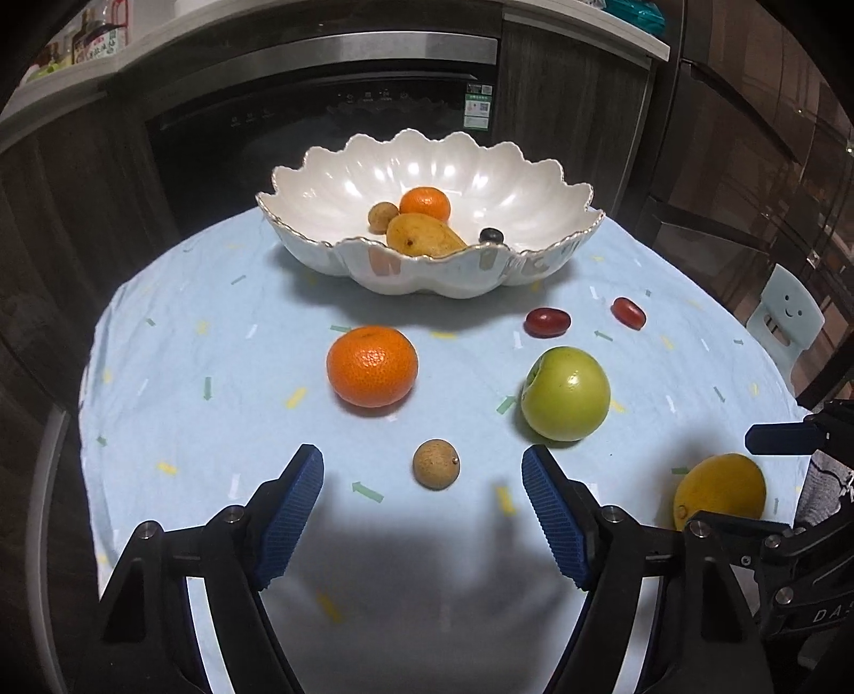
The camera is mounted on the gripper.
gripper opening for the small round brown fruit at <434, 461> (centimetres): 2.1
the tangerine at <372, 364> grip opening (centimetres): 4.6
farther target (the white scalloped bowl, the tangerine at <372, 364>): white scalloped bowl
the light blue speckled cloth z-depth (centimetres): 11.8
